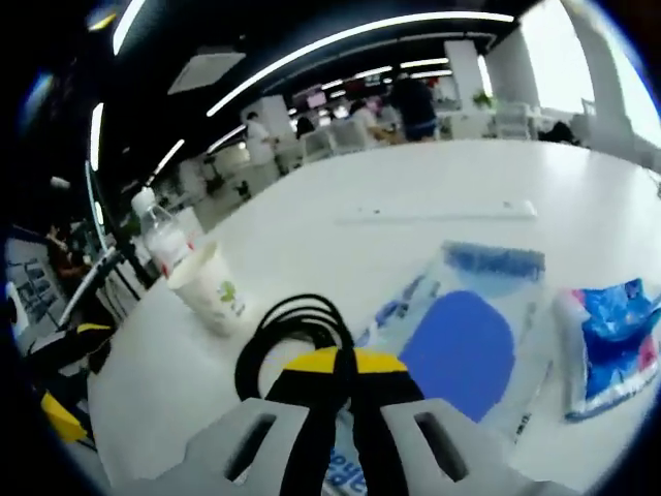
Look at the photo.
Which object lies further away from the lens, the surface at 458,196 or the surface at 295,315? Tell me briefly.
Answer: Looks like the surface at 458,196.
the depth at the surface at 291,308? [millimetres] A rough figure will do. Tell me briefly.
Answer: Its depth is about 208 millimeters.
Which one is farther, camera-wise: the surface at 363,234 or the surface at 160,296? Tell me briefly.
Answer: I'd go with the surface at 160,296.
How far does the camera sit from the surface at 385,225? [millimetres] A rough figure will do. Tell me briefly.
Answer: Around 288 millimeters.
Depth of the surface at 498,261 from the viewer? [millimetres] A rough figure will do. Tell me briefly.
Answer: Looks like 147 millimeters.
